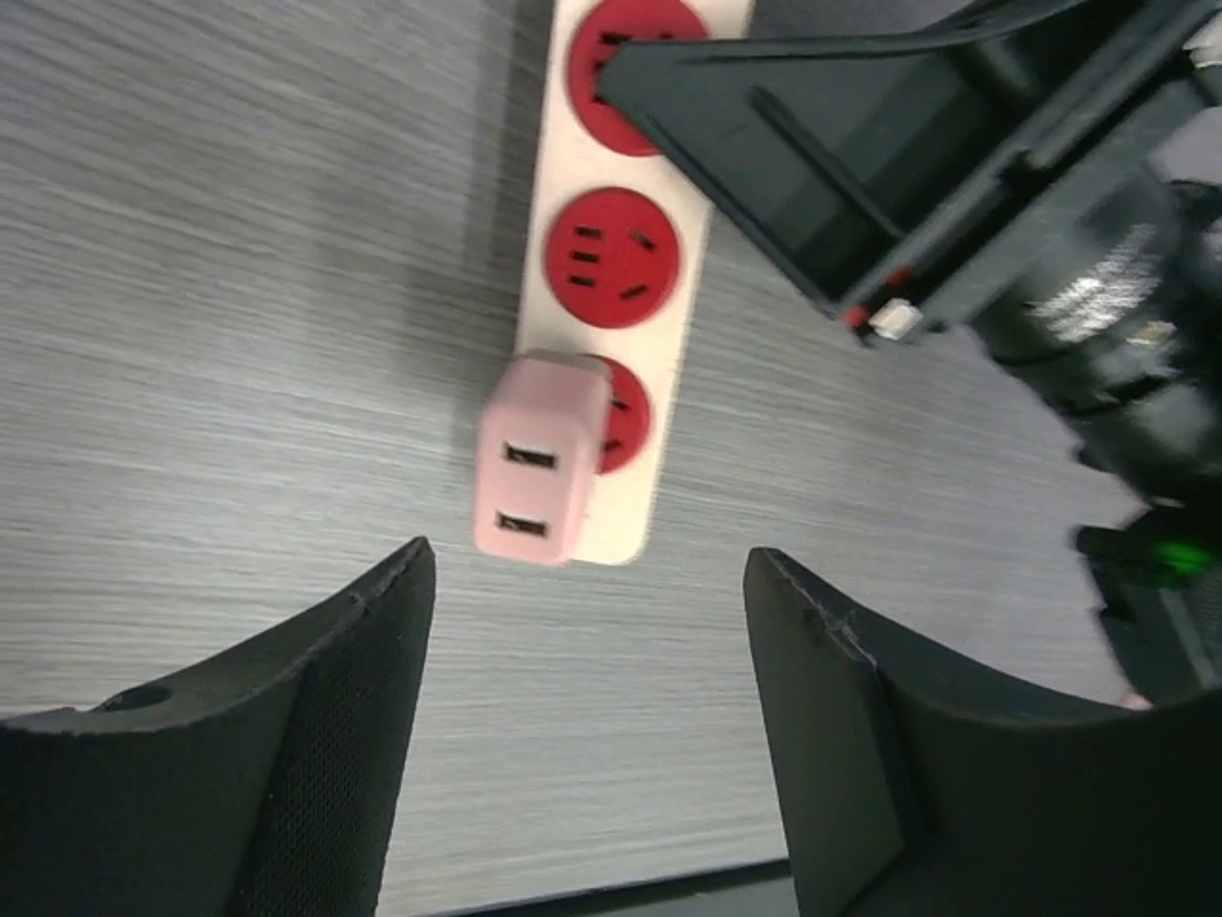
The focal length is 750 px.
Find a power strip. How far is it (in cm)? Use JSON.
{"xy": [617, 218], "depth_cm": 18.4}
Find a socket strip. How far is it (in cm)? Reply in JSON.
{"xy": [575, 167], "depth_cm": 18.2}
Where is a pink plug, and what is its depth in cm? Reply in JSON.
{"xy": [545, 415], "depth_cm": 16.6}
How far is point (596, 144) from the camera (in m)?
0.18
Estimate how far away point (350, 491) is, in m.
0.23
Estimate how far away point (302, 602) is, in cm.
24.3
